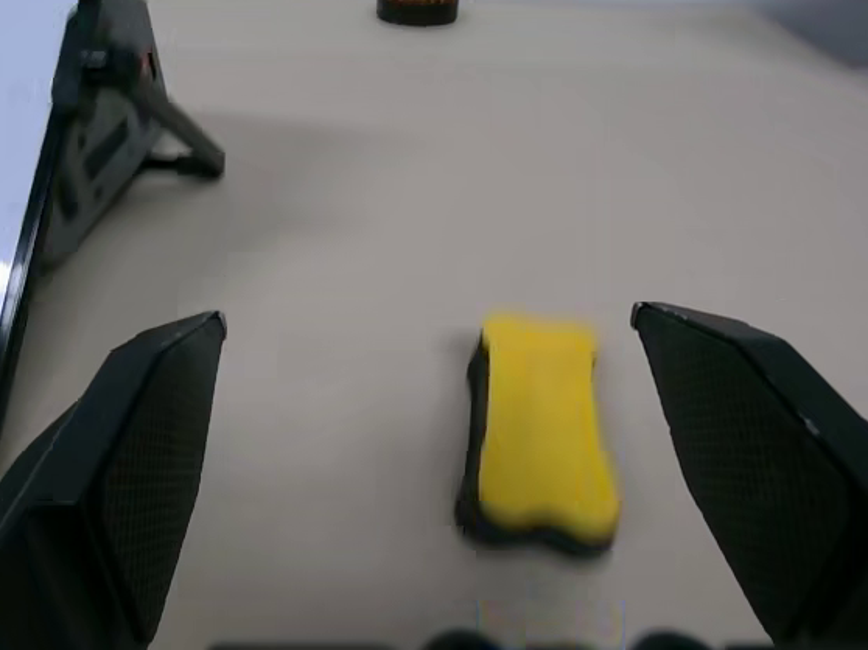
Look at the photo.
What width must the gripper clear to close on the yellow eraser?
[1] 2.1 cm [2] 3.8 cm
[2]
what is distance of the yellow eraser to the camera
[1] 18.2 cm [2] 53.3 cm [3] 26.0 cm [4] 37.3 cm
[1]
